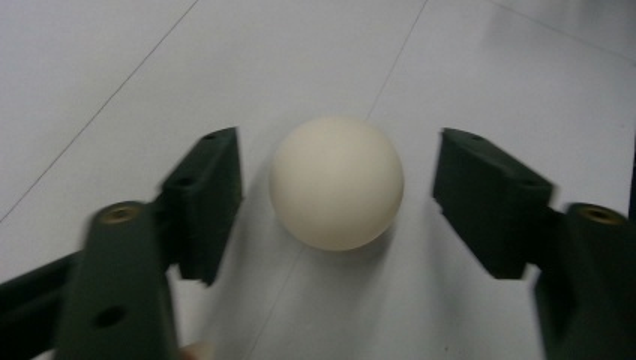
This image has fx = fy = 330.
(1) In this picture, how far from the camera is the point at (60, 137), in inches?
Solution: 4.6 in
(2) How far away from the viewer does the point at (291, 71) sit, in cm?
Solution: 13.6 cm
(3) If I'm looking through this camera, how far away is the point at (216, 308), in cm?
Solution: 10.2 cm
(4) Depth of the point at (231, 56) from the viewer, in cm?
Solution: 13.6 cm
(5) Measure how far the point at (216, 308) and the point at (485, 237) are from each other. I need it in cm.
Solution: 8.1 cm
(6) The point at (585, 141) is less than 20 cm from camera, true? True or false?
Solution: True
